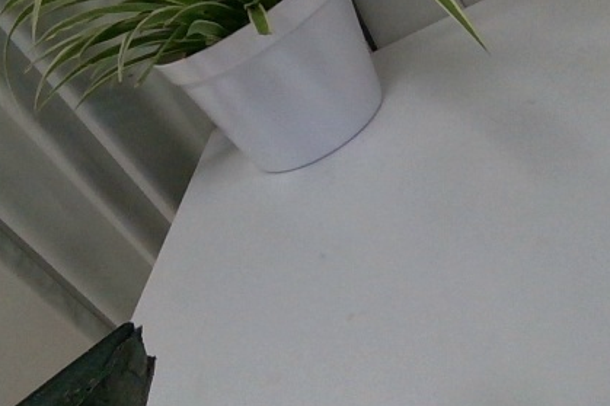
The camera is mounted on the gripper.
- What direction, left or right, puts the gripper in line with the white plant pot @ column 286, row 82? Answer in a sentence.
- With the gripper as reference, the white plant pot @ column 286, row 82 sits to the left.
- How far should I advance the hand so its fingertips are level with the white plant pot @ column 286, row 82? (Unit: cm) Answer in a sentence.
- Measured along the approach axis, the fingertips are short of the white plant pot @ column 286, row 82 by 37.4 centimeters.
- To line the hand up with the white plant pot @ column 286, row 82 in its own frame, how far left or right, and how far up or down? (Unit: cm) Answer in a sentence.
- In the tool frame, pointing the fingers straight at the white plant pot @ column 286, row 82 calls for a shift of 3.7 centimeters left and 5.7 centimeters down.
